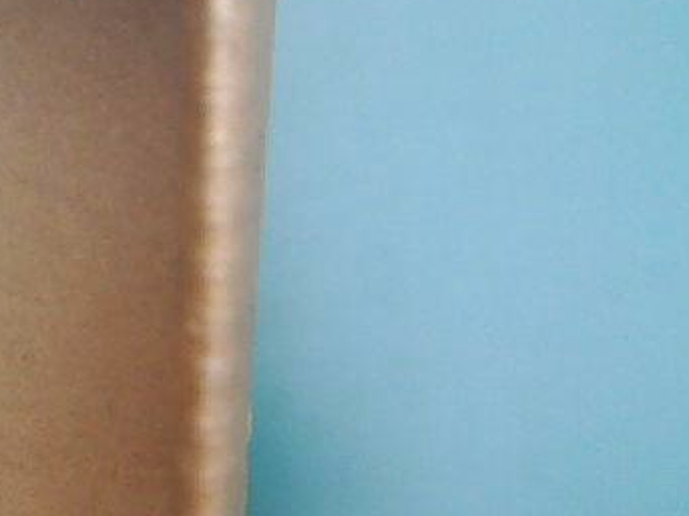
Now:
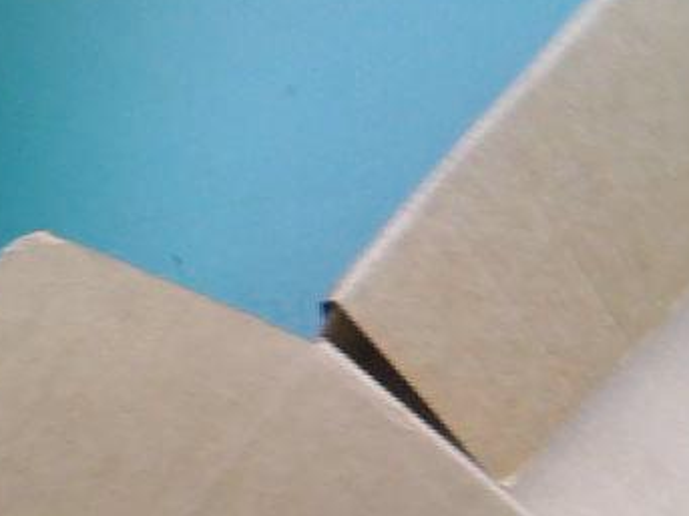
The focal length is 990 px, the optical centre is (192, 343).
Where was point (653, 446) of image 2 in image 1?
[440, 327]
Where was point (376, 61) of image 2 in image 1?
out of view
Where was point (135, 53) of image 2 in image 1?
out of view
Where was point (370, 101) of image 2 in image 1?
out of view
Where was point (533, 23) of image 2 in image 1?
out of view
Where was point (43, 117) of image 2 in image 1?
out of view
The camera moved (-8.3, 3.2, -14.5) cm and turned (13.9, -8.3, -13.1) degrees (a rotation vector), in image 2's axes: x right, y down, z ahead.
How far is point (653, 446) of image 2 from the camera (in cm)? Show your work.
In image 1: (440, 327)
Lens distortion: small
Without the rotation = (440, 327) rotated by (-13.9, 8.3, 13.1) degrees = (578, 655)
Disparity in y = 655 − 446 = 209 px
Pixels from centre = 655 − 343 = 312 px
Depth = (focal length × move down − pixels from centre × move ahead) ÷ disparity = (990 × 3.2 − 312 × (-14.5)) ÷ 209 = (3168 − (-4524)) ÷ 209 = 7692 ÷ 209 = 36.8 cm
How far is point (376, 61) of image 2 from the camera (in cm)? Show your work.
In image 1: out of view, so can't triangulate
Depth ≈ 41.8 cm
